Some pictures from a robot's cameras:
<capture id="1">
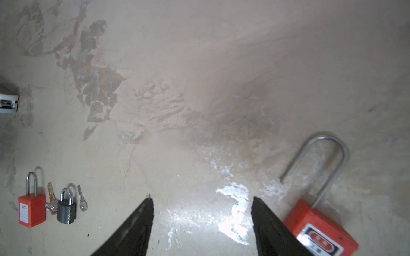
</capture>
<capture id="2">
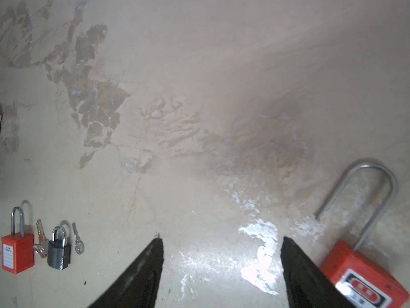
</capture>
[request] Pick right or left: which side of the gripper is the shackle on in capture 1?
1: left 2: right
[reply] 2
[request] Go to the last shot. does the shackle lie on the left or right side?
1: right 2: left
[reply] 1
